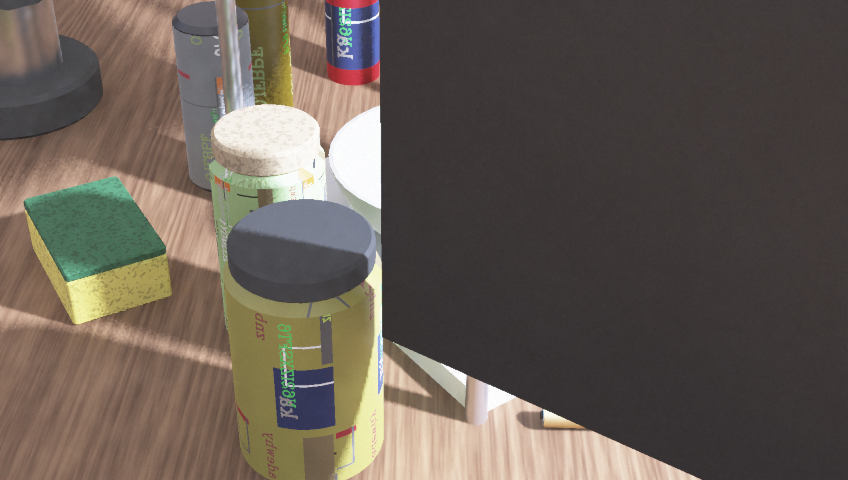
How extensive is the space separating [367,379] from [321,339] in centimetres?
4.7

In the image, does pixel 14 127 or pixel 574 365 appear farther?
pixel 14 127

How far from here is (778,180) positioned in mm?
423

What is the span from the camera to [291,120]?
2.229 feet

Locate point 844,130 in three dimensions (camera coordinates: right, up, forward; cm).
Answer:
(14.3, 3.7, 39.9)

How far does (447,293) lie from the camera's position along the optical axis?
1.797 feet

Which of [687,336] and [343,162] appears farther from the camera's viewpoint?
[343,162]

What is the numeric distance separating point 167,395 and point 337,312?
17.7 centimetres

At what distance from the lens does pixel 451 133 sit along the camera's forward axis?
0.50 metres

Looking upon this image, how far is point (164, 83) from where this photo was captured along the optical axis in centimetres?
103.0

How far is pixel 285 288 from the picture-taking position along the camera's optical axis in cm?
55.9

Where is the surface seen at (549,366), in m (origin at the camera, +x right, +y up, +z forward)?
(0.057, -0.057, 0.532)

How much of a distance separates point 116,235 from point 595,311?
37.8 centimetres

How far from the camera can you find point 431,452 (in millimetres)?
660

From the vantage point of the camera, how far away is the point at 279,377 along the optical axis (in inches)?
23.11

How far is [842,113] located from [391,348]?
0.39 m

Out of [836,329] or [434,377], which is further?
[434,377]
